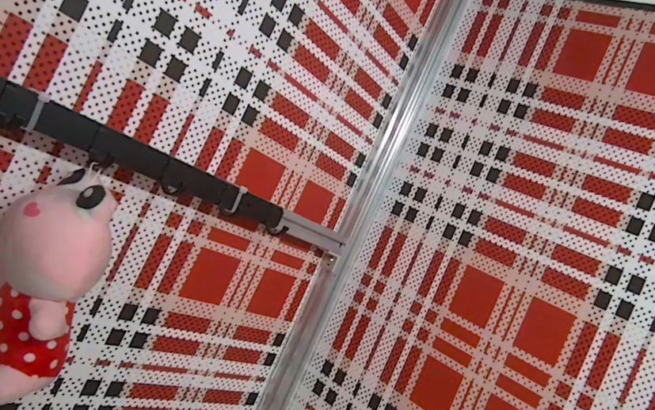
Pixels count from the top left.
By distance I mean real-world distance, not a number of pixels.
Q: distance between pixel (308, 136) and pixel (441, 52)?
approximately 280 mm
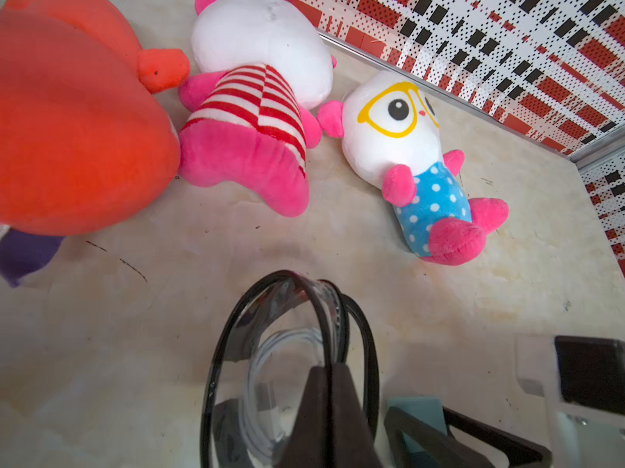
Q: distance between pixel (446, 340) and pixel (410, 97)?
approximately 229 mm
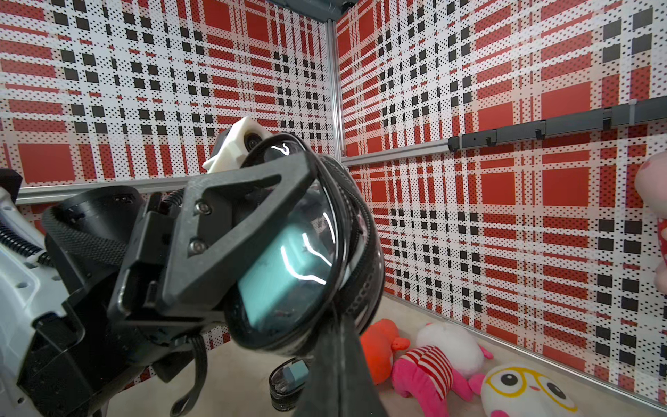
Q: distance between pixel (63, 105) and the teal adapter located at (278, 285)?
approximately 721 mm
